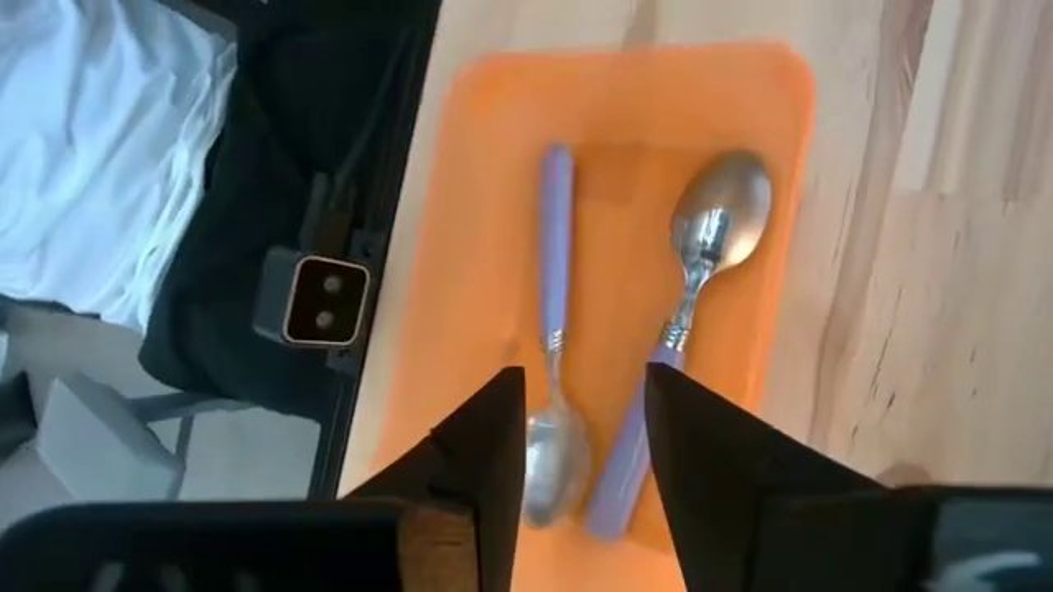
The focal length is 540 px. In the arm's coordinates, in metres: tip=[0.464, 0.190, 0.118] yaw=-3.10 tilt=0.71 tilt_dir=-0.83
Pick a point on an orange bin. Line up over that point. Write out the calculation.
Orange bin: at (477, 196)
Going straight down, the gripper lands at: (706, 387)
Offset right in the image: about -0.101 m
Offset up in the image: about 0.091 m
Image right, in the arm's axes = (cos(yaw), sin(yaw)) = (cos(-3.10), sin(-3.10)) = (-0.999, -0.042)
Image up, in the arm's axes = (-sin(yaw), cos(yaw)) = (0.042, -0.999)
Move = offset right * image right + offset up * image up = -0.101 * (-0.999, -0.042) + 0.091 * (0.042, -0.999) = (0.105, -0.087) m
Goal = tip + move = (0.464, 0.190) + (0.105, -0.087) = (0.569, 0.103) m
Length of the move = sqrt(0.105^2 + (-0.087)^2) = 0.136 m
Lined up before moving (within 0.02 m)? 0.136 >= 0.02, so no
